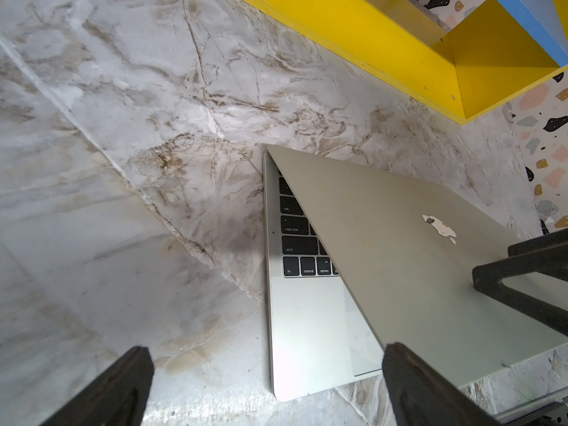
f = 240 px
<question>Is the black keys at column 295, row 241 rightward of where the gripper currently is?</question>
<answer>Yes</answer>
<question>With 20 centimeters more along my pointing direction, would I still be short of the black keys at column 295, row 241?</question>
<answer>No</answer>
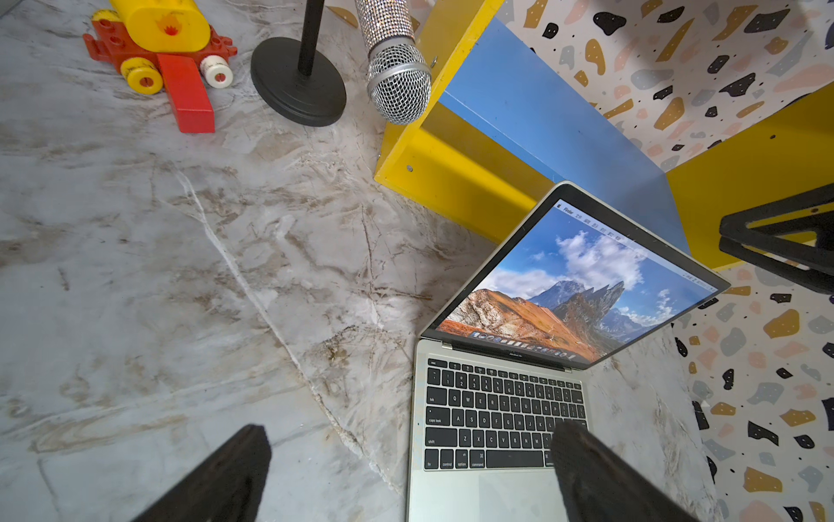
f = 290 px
<question>Is the laptop lid at column 578, row 280 rightward of where the gripper currently is?</question>
<answer>Yes</answer>
<question>With 40 centimeters more along my pointing direction, would I still be short of the laptop lid at column 578, row 280?</question>
<answer>No</answer>
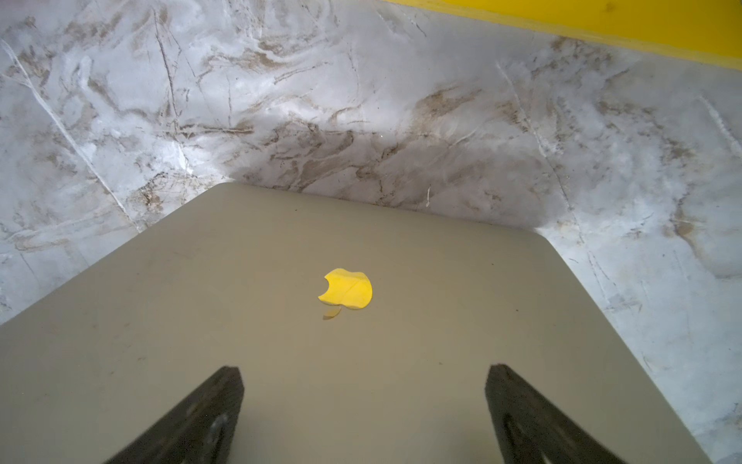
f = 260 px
<question>Is the apple logo rightward of where the gripper currently is?</question>
<answer>No</answer>
<question>With 2.2 centimeters more along my pointing direction, would I still be short of the apple logo?</question>
<answer>Yes</answer>
